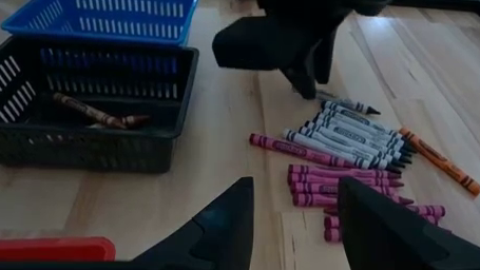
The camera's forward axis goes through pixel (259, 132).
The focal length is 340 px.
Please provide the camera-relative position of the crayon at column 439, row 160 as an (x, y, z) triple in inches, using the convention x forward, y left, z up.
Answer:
(11.6, -6.0, -1.0)
